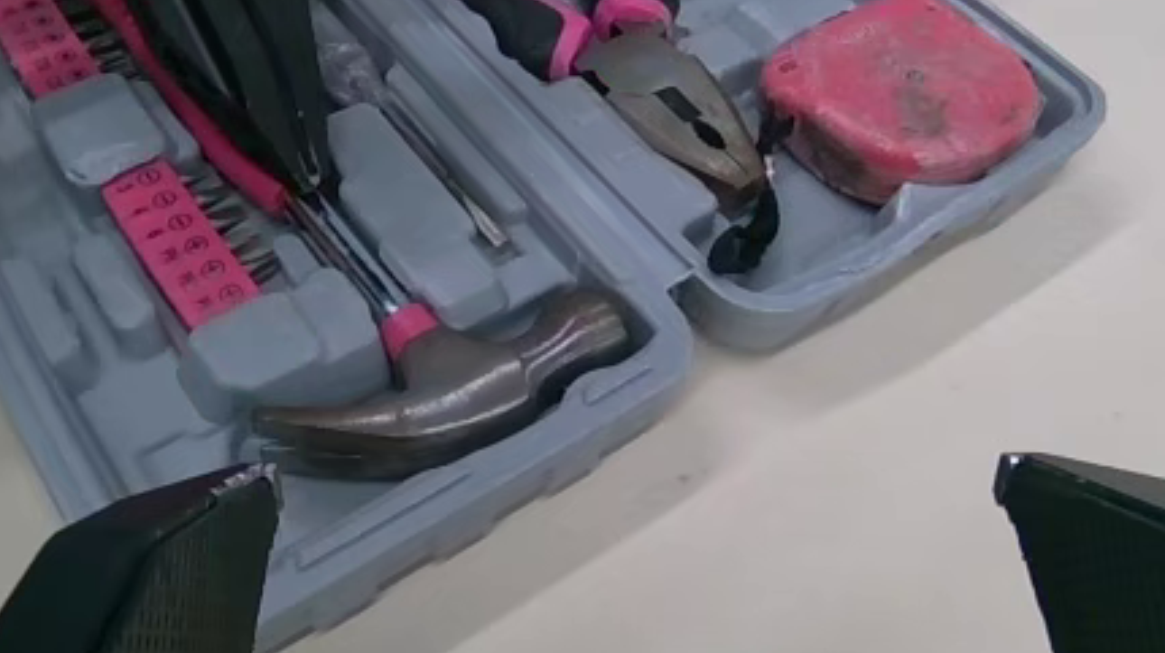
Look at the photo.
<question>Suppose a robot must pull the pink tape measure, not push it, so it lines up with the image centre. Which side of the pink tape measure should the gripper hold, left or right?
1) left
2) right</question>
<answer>1</answer>
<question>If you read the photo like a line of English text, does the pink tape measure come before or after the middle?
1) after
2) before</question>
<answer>1</answer>
